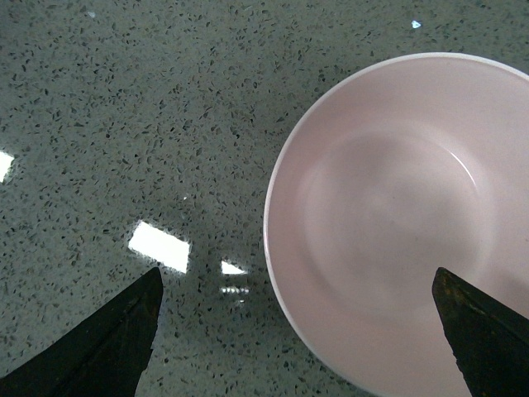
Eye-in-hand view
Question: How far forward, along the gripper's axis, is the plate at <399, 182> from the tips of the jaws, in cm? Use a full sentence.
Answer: The fingertips would draw even with the plate at <399, 182> after a forward move of 5.7 cm.

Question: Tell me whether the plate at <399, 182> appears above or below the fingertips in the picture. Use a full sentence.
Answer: The plate at <399, 182> appears above the fingertips in the picture.

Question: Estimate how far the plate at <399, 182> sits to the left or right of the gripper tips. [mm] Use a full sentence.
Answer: To line the gripper up with the plate at <399, 182>, it needs to move 52 mm to the right.

